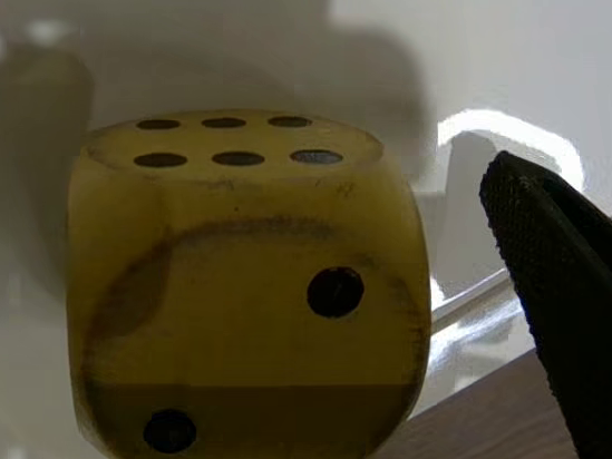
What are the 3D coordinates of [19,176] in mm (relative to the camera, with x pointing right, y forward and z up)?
(-54, 130, 10)

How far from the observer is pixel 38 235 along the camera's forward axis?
13.5 cm

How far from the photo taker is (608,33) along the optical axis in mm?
142

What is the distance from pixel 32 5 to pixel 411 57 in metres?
0.068

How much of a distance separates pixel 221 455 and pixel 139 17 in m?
0.074

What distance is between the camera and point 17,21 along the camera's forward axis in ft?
0.393

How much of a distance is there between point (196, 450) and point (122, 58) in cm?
6.9

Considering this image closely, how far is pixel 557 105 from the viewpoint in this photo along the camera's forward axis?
146mm

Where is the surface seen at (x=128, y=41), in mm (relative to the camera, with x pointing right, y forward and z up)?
(-32, 125, 33)

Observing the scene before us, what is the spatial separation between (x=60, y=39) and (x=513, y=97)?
8.3 centimetres

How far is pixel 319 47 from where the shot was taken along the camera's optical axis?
0.436 ft

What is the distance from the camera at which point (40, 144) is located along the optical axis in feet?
0.421

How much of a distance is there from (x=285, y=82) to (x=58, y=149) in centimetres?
4.4

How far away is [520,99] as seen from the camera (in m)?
0.144

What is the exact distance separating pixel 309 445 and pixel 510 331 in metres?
0.076

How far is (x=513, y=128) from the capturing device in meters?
0.146

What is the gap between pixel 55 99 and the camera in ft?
0.414

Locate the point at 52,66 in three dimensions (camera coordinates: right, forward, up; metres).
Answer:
(-0.045, 0.124, 0.029)
